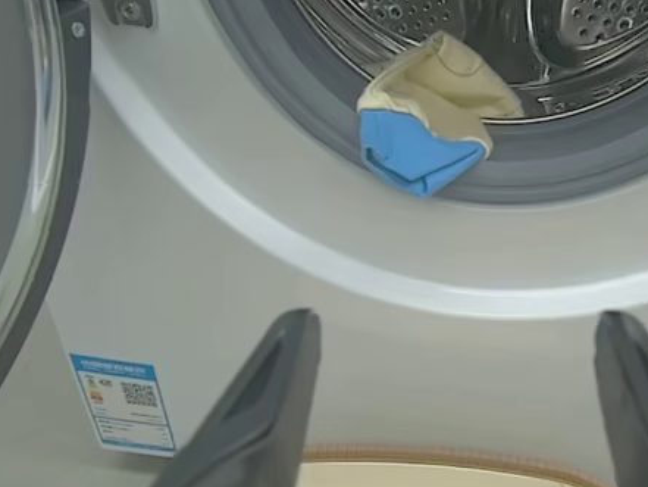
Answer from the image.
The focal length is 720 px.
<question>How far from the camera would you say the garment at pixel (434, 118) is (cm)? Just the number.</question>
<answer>40.9</answer>
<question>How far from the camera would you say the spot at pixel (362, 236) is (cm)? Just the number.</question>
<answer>45.6</answer>
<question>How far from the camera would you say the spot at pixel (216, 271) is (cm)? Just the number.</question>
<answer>47.7</answer>
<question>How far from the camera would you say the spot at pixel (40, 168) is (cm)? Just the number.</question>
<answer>25.4</answer>
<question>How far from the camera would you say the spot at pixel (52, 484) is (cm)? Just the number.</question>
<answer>65.0</answer>
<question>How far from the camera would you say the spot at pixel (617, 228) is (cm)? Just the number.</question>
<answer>40.9</answer>
